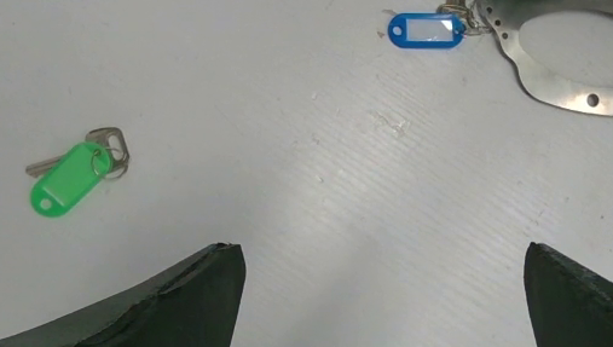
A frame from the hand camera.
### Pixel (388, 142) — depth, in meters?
It's 0.325 meters away.

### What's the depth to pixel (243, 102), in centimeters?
It's 32.2 centimeters away.

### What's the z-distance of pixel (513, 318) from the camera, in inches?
I'd estimate 12.6 inches.

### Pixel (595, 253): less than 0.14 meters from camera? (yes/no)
no

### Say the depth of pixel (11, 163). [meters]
Its depth is about 0.313 meters.

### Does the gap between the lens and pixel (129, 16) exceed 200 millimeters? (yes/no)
yes

